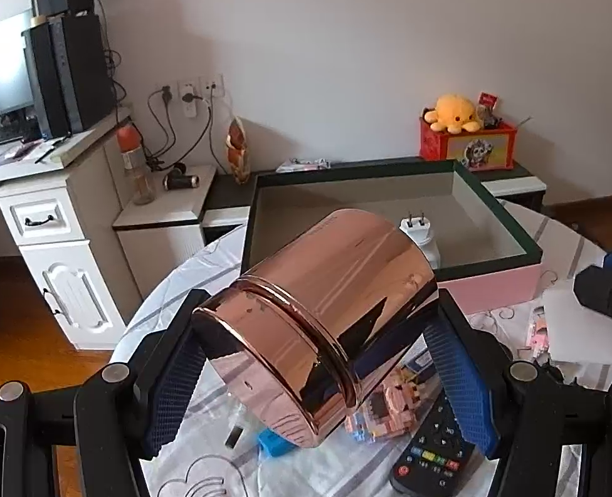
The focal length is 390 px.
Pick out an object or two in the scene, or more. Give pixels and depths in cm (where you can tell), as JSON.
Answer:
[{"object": "rose-gold tin", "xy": [319, 322], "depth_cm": 8.0}, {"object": "small blue block", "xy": [273, 441]}]

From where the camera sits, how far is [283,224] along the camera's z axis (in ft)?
1.603

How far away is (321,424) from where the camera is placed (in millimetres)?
82

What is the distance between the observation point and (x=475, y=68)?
1.256m

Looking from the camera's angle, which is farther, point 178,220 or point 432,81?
point 432,81

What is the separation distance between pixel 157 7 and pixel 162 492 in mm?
1376

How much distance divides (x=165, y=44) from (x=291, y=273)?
1.366m

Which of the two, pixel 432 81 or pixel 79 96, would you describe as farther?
pixel 432 81

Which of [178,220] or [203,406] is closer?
[203,406]

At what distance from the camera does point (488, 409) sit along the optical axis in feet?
0.222

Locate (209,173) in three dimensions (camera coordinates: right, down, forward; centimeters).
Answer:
(-35.0, -26.2, 134.2)

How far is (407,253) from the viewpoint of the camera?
0.096 metres

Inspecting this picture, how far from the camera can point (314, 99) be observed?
1.302m

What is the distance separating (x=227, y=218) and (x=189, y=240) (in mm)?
138

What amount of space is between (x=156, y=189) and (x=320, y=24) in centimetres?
80.5

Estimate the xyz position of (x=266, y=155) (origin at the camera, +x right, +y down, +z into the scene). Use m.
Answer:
(-0.149, -0.343, 1.404)

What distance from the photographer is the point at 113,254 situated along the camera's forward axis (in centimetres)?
110.8

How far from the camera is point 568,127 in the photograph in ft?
4.592
